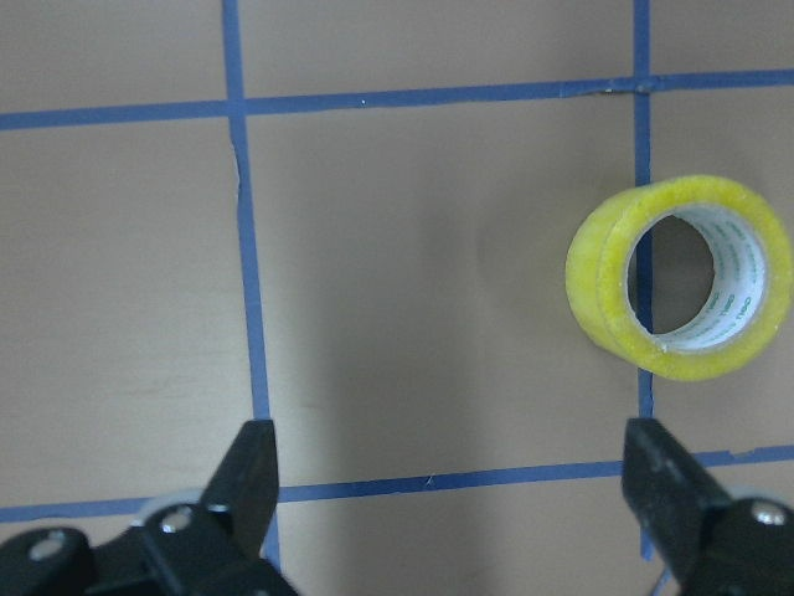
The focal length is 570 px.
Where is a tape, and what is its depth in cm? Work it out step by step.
Pixel: (740, 317)
Edge pixels: (658, 182), (704, 379)
Size in pixels = √((704 - 658)² + (379 - 182)²) = 202 px
Actual size ≈ 11.4 cm
Distance from the camera = focal length · actual size / size in pixels = 570 · 11.4 / 202 = 32.2 cm
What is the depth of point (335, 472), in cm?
36.9
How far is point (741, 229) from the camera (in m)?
0.326
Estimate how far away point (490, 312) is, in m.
0.365
